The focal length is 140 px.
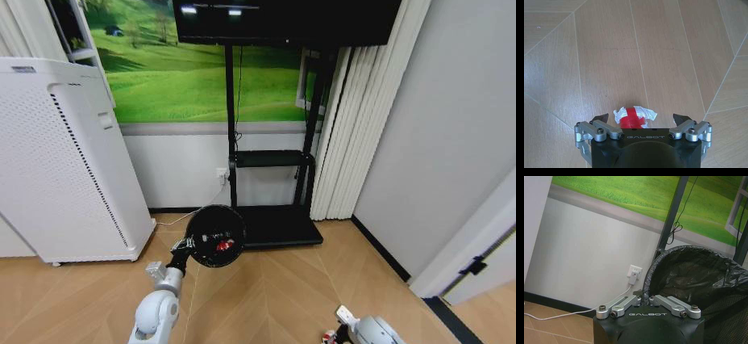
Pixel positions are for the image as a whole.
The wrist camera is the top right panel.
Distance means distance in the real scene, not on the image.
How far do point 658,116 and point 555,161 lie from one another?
0.737 ft

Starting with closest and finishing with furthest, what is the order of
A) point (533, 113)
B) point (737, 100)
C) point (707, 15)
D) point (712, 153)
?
point (533, 113), point (712, 153), point (737, 100), point (707, 15)

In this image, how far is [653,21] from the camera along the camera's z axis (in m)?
0.36

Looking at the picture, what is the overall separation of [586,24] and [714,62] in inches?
13.69

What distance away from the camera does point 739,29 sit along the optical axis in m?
0.41

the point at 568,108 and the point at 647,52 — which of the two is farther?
the point at 647,52

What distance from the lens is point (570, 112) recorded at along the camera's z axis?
0.920 ft

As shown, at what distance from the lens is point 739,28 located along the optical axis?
41.3cm

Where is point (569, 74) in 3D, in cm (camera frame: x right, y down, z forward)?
(-13.9, -2.3, 29.5)

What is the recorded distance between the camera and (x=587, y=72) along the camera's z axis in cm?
30.2

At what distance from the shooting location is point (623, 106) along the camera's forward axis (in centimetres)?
30.2

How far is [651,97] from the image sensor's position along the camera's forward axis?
0.32 meters

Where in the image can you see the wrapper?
(634, 117)

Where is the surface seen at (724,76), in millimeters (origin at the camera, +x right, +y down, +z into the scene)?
(244, -24, 368)

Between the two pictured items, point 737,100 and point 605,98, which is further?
point 737,100

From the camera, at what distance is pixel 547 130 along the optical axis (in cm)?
26.6

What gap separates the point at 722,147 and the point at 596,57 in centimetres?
37.0

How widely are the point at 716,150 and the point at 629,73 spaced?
0.28 m
